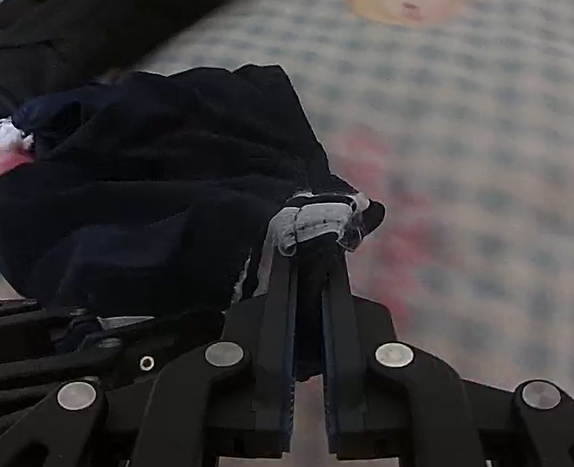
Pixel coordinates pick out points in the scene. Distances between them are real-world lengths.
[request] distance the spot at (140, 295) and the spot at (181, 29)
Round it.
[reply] 13 inches
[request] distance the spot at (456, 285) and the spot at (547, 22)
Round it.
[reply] 9 inches
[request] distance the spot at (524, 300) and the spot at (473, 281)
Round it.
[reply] 1 inch
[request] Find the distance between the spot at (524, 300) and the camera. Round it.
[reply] 8 inches
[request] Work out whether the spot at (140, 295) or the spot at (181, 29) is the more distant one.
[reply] the spot at (181, 29)
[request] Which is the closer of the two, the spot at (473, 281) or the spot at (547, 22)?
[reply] the spot at (473, 281)
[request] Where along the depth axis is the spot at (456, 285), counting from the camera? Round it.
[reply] 9 inches
